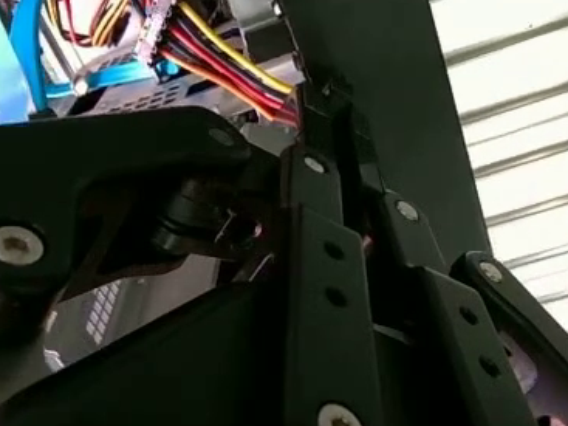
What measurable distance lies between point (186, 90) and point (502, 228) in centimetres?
26.0

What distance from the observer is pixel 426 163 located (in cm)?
17.8

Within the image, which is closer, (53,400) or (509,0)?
(53,400)

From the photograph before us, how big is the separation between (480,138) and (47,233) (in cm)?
33.3

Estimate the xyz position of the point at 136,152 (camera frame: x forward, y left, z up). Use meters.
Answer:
(0.097, 0.023, 0.010)

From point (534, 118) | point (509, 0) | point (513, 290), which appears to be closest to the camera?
point (513, 290)

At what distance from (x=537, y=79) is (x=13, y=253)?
1.112 ft

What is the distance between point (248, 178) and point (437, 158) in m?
0.080

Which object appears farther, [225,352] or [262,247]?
[262,247]

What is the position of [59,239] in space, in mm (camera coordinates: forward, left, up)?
(76, 28, -3)

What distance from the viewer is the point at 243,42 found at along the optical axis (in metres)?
0.165

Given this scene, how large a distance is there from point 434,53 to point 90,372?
12.4cm

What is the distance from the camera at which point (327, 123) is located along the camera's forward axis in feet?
0.471

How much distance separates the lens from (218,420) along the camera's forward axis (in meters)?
0.070

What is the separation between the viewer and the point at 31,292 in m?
0.069

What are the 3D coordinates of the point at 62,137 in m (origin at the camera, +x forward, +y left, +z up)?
(0.091, 0.033, 0.011)

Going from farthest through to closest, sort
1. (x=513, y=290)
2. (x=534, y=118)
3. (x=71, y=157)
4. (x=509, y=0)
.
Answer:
1. (x=534, y=118)
2. (x=509, y=0)
3. (x=513, y=290)
4. (x=71, y=157)

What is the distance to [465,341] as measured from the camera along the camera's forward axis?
3.51 inches

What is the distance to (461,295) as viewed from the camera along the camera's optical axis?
10.0 cm

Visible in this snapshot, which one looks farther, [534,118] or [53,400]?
[534,118]

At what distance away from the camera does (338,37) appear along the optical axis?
15.7 cm

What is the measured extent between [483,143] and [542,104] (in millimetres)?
40

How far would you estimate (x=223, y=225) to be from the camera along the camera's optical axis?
11.5 centimetres
